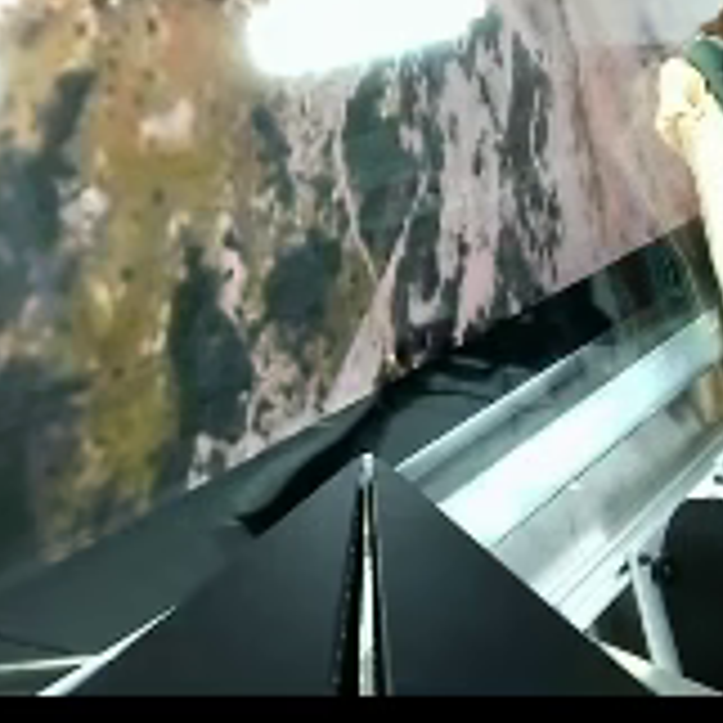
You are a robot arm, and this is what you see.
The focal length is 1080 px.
The distance from the camera to the surface at (648, 24) is 79.0 centimetres.
The distance from the camera to the surface at (24, 527) is 40.1 centimetres.
The distance from the camera to the surface at (69, 442) is 41.6 centimetres.
The distance from the camera to the surface at (15, 415) is 39.9 centimetres.
The distance from the camera to the surface at (442, 78) is 60.1 centimetres.
